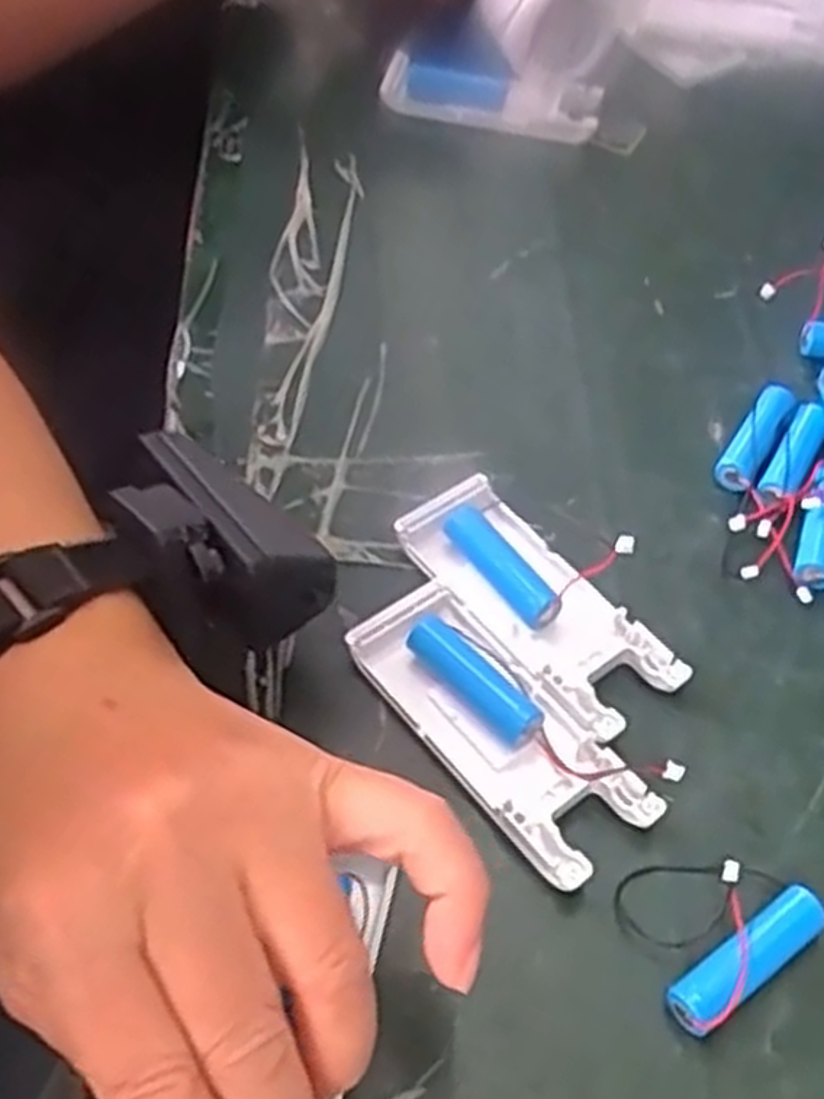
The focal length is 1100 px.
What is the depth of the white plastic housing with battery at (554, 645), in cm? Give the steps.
Opposite edges: (399, 517), (624, 731)
Actual size: about 10.2 cm
Apparent size = sqrt((624 - 399)^2 + (731 - 517)^2) = 311 px
Depth = focal length * actual size / apparent size = 1100 * 10.2 / 311 = 36.1 cm
